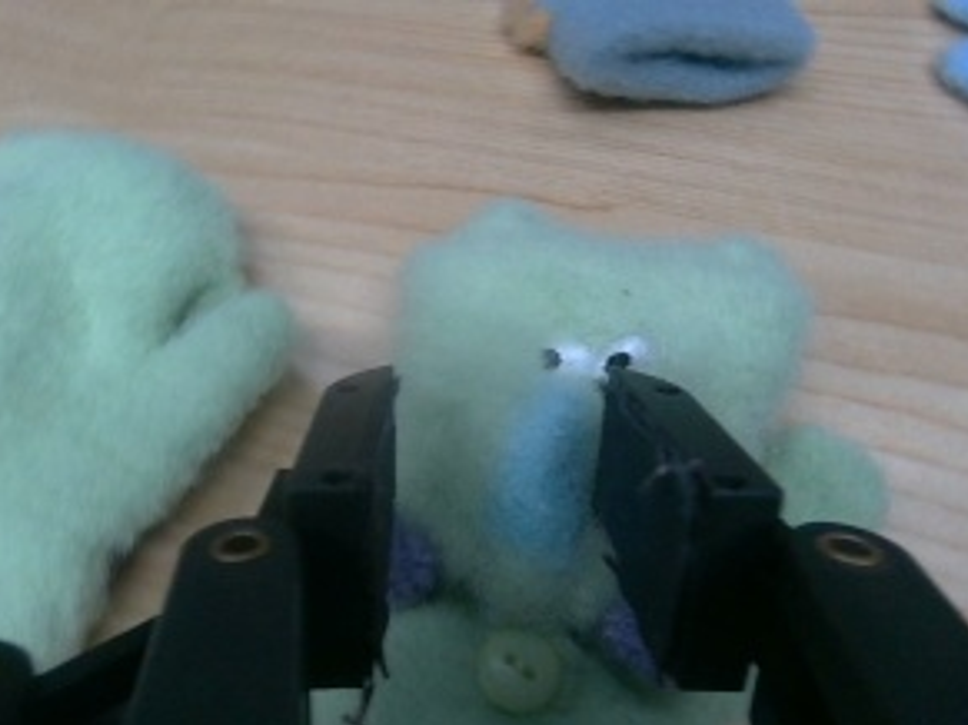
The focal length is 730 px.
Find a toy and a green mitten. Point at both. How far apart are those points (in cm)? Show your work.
Toy: pixel (650, 51), depth ≈ 16.5 cm
Green mitten: pixel (74, 357), depth ≈ 12.6 cm
Difference in the image plane ≈ 13.4 cm
Depth difference = 16.5 − 12.6 = 3.9 cm
Total distance = √(difference in the image plane² + depth difference²) = √(13.4² + 3.9²) = 14.0 cm
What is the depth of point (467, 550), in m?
0.10
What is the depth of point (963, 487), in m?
0.13
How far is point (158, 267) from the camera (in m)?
0.13
